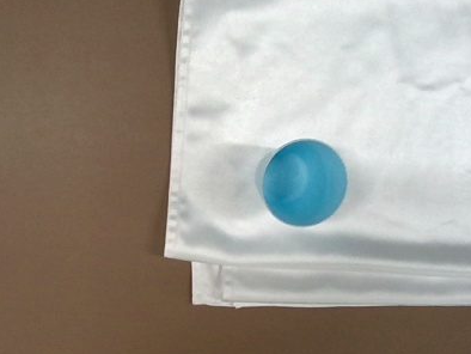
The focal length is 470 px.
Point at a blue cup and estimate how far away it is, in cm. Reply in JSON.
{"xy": [305, 175], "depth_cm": 47.8}
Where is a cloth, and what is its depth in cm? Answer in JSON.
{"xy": [403, 58], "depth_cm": 45.9}
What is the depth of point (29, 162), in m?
0.478
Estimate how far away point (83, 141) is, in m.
0.475
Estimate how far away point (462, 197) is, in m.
0.485
